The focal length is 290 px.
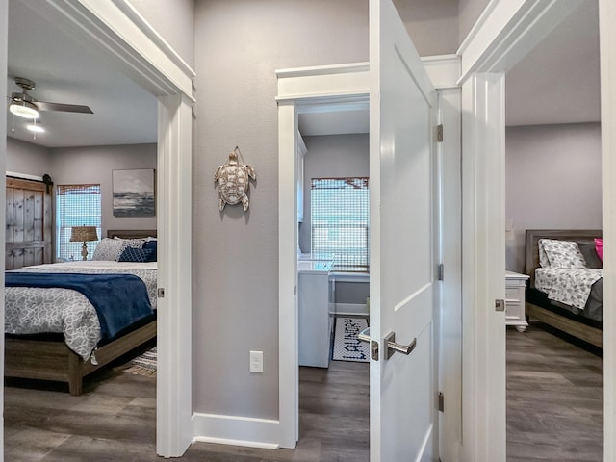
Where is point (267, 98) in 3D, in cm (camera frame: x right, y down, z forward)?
(-24, -77, 171)

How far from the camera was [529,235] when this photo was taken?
13.1 ft

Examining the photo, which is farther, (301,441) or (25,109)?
(25,109)

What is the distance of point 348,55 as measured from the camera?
1.64 m

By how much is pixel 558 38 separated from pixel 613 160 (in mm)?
2384

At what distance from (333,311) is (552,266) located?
9.28 ft

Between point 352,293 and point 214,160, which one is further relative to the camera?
point 352,293

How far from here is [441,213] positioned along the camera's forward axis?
59.7 inches

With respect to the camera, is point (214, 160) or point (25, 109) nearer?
point (214, 160)

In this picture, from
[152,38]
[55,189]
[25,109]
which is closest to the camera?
[152,38]

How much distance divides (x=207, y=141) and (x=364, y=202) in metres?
2.91

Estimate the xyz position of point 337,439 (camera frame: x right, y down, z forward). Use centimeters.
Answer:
(18, 125, 176)

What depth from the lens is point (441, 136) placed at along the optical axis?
151 centimetres

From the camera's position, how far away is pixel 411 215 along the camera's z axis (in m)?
1.15

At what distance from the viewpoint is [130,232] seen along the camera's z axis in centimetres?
485

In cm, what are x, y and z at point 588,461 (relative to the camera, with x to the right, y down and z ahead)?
(153, 125, 160)

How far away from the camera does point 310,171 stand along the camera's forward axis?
4.42 m

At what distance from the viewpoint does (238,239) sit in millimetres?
1761

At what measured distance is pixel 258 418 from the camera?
1731 mm

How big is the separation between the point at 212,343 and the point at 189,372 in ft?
0.63

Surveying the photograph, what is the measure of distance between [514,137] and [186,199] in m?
4.42

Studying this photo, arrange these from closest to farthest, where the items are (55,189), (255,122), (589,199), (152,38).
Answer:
1. (152,38)
2. (255,122)
3. (589,199)
4. (55,189)

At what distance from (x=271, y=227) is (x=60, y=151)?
5.43 m
